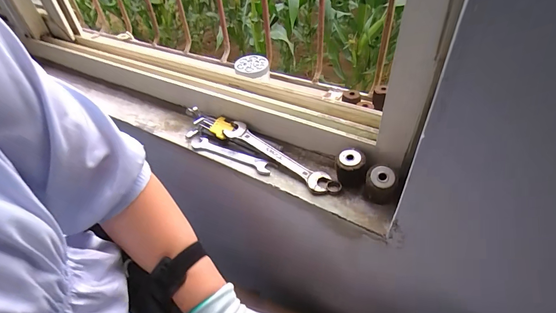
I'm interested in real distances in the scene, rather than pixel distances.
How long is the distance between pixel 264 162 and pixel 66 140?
257 mm

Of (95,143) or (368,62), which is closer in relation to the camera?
(95,143)

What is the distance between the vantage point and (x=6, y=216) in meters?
0.189

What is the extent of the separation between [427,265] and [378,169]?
7.64 inches

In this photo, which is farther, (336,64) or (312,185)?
(336,64)

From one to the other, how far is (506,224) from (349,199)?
21.4cm

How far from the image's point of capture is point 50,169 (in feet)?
0.868

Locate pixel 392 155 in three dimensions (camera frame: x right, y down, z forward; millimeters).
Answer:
(146, -2, 388)

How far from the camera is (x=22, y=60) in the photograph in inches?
9.30

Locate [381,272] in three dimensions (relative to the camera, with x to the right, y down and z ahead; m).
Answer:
(0.160, 0.180, 0.473)

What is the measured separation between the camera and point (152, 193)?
0.368 metres

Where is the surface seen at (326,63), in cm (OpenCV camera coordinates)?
(40.4, -78.2, 257.5)

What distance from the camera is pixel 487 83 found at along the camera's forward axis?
33.6 cm

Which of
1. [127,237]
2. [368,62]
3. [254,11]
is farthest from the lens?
[368,62]

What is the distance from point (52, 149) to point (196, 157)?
0.253 metres

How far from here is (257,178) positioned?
1.482 ft

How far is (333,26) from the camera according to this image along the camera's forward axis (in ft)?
5.200

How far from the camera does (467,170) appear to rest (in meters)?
0.389

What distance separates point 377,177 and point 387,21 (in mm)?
275

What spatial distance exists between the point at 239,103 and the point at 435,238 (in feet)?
1.192

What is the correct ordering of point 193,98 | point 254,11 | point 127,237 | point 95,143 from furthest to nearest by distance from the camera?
point 254,11
point 193,98
point 127,237
point 95,143

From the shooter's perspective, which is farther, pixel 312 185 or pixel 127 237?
pixel 312 185

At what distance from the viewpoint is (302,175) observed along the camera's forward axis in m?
0.441
